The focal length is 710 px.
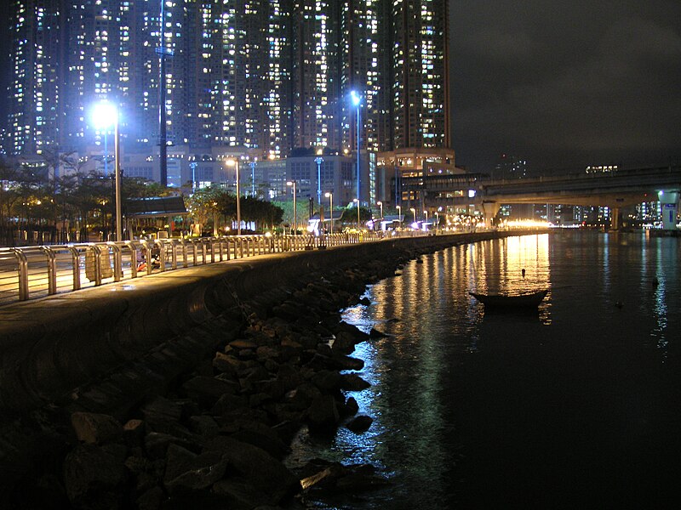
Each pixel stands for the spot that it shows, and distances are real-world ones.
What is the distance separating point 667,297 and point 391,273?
22361 millimetres

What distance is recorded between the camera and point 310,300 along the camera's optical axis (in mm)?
31062

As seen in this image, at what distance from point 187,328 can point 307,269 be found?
23146 mm

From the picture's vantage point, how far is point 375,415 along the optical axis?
15070 millimetres

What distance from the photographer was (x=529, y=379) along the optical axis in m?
18.7

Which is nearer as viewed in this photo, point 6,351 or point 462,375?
point 6,351

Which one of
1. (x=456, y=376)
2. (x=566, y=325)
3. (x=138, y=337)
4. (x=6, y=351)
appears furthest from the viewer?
(x=566, y=325)

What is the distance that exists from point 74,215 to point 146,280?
190 ft

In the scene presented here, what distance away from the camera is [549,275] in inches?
2180

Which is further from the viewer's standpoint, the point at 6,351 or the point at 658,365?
the point at 658,365

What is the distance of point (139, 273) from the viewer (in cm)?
2284

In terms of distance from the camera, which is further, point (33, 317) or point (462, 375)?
point (462, 375)

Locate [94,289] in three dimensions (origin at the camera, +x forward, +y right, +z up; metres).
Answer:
(16.50, -5.74, -0.81)

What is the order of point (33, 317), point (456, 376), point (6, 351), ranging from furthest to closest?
1. point (456, 376)
2. point (33, 317)
3. point (6, 351)

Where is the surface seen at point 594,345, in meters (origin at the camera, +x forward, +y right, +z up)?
(23.88, 8.59, -3.07)

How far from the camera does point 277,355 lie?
57.8 feet

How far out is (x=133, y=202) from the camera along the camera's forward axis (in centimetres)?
5972

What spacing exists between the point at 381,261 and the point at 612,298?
29075 millimetres

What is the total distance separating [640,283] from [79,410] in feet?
145

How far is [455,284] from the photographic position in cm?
4797

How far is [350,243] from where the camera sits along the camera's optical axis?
232 ft

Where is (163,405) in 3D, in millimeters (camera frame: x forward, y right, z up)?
(12031, -3010, -2575)

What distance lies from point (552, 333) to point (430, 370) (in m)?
8.56
